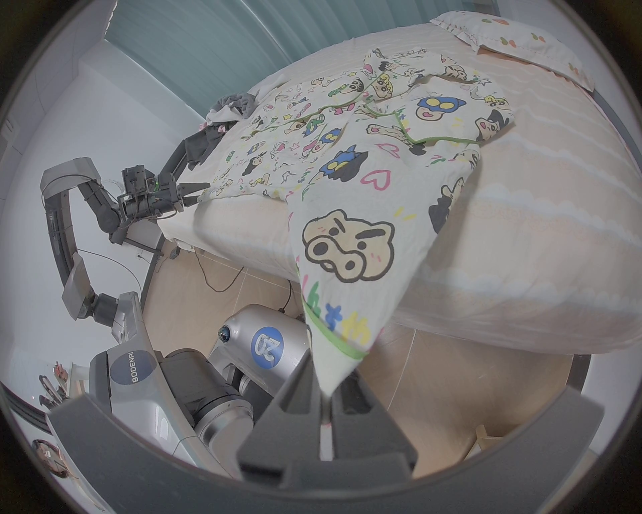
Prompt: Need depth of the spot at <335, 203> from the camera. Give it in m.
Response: 0.101 metres

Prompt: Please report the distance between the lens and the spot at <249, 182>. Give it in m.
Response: 0.281 metres

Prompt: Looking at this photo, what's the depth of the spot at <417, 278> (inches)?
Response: 5.3 inches

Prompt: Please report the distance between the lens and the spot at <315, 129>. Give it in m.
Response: 0.247 metres

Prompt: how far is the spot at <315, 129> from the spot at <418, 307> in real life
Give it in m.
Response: 0.297 metres

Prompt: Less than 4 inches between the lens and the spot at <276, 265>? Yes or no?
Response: no

